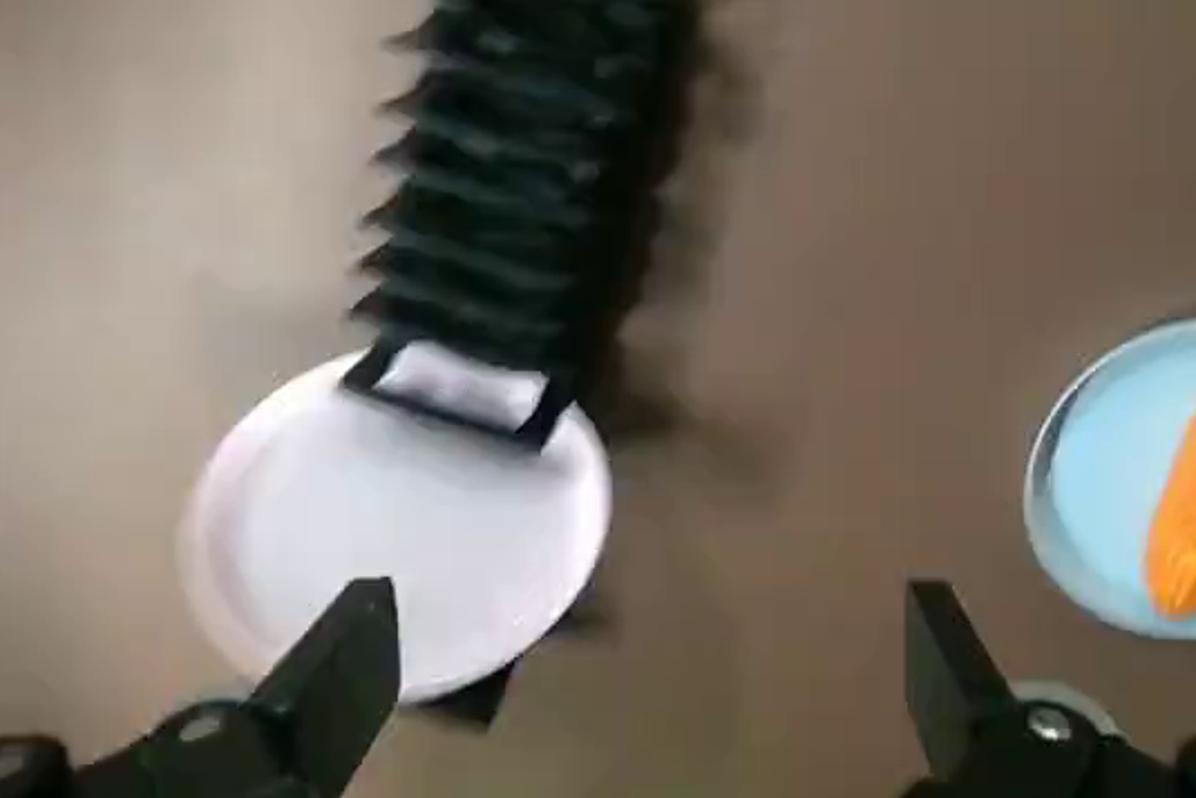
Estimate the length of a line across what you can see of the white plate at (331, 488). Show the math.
Actual size ≈ 18.3 cm
Edges: (194, 487), (585, 585)
Size in pixels = √((585 − 194)² + (585 − 487)²) = 403 px
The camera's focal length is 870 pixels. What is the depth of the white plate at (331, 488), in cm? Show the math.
Depth = focal length × actual size ÷ size in pixels = 870 × 18.3 ÷ 403 = 39.5 cm
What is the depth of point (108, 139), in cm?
46.9
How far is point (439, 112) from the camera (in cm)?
40.8
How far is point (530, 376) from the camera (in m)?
0.45
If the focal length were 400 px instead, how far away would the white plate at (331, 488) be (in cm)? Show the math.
Depth = focal length × actual size ÷ size in pixels = 400 × 18.3 ÷ 403 = 18.2 cm
